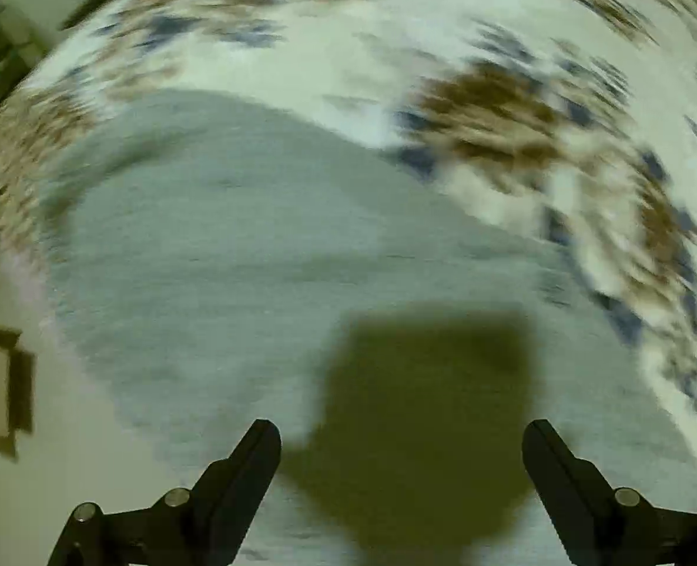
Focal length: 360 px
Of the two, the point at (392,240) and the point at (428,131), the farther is the point at (428,131).
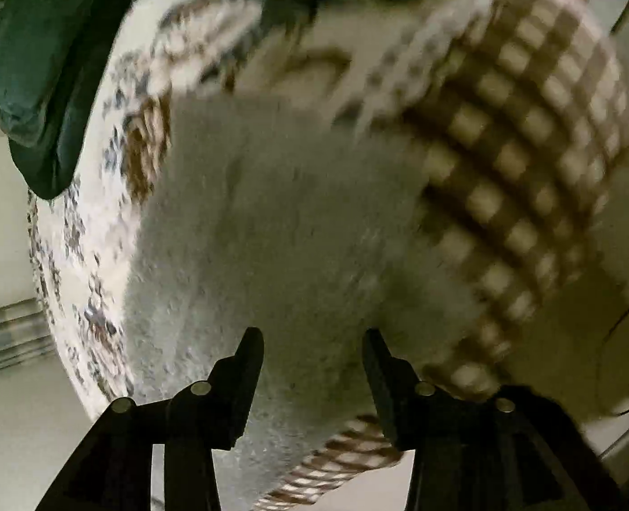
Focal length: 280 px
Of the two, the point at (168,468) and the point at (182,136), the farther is the point at (182,136).
